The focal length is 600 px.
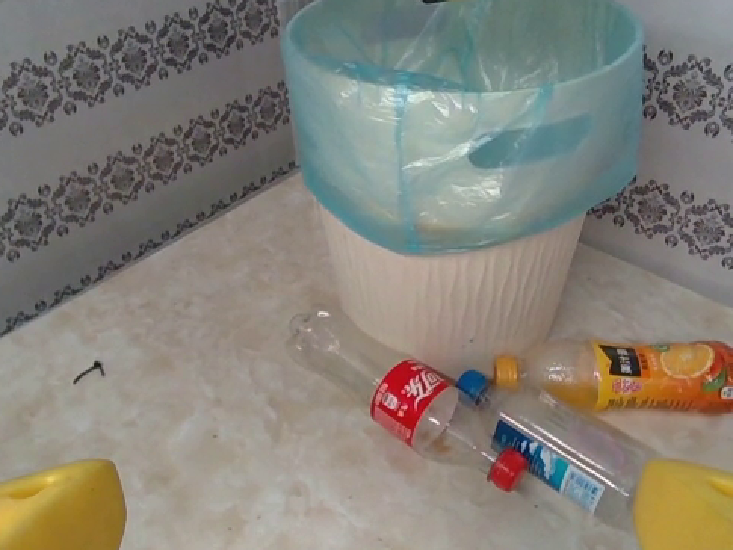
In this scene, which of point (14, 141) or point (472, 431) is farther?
point (14, 141)

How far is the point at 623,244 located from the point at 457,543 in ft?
1.33

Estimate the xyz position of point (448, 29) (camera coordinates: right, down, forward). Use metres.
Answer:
(0.078, -0.234, 0.559)

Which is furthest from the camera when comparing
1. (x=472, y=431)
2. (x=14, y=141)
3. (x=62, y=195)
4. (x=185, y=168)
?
(x=185, y=168)

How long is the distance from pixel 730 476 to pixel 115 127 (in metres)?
0.74

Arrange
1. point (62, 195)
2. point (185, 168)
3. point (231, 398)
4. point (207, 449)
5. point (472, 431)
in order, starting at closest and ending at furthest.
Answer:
1. point (472, 431)
2. point (207, 449)
3. point (231, 398)
4. point (62, 195)
5. point (185, 168)

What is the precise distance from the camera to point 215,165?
838 millimetres

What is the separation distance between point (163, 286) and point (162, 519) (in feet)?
0.94

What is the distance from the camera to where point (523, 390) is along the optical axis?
1.668 feet

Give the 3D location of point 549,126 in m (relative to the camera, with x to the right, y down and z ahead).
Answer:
(0.112, -0.091, 0.361)

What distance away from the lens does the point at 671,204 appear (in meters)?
0.62

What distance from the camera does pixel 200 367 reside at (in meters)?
0.59

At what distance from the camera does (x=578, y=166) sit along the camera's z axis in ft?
1.29

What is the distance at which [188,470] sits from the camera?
19.81 inches

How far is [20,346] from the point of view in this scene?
24.45 inches

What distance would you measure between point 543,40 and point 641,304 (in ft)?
0.97

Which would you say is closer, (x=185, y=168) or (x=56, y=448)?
(x=56, y=448)

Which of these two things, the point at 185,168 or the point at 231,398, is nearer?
the point at 231,398

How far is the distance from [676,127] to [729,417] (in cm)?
27.8

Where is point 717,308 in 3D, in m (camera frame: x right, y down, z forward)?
(0.369, 0.036, 0.616)

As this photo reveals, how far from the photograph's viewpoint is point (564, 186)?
39.8 cm

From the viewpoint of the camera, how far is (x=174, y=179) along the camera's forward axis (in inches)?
31.28
